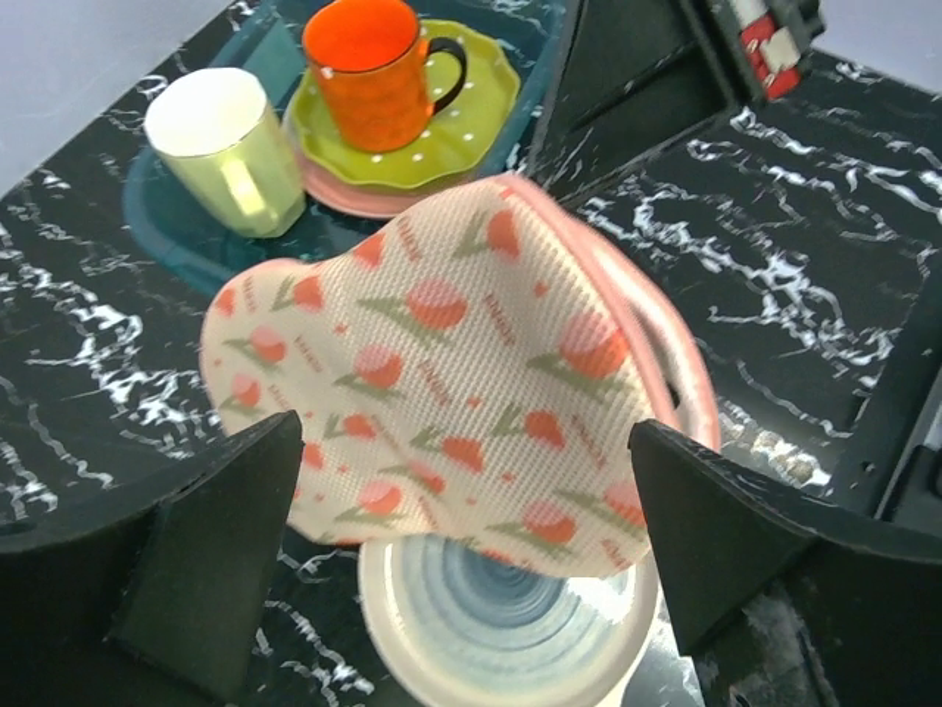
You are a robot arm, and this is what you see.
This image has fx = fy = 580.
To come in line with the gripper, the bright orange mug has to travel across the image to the right.
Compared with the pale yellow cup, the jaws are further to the right in the image.
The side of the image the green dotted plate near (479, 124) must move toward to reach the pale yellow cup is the left.
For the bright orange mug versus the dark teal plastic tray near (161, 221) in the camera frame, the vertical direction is up.
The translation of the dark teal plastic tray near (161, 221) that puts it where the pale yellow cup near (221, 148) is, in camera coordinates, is 5.7 cm to the right, 4.1 cm up and 3.2 cm back.
